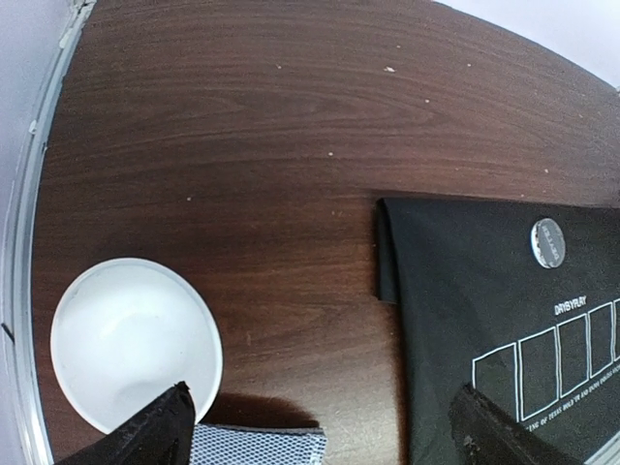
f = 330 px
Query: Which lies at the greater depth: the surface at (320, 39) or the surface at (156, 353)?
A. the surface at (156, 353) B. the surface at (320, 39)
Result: B. the surface at (320, 39)
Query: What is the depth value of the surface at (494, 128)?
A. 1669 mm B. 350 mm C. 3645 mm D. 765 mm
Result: B. 350 mm
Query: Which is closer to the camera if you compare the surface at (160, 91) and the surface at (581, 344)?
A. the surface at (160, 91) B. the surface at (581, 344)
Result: A. the surface at (160, 91)
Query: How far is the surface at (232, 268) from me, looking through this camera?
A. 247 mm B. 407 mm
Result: A. 247 mm
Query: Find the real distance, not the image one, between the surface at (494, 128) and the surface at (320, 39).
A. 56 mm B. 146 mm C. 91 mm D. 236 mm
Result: D. 236 mm
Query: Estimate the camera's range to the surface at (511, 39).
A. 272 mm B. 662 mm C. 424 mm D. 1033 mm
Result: C. 424 mm
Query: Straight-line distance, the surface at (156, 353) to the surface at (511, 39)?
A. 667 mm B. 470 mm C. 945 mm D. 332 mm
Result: A. 667 mm
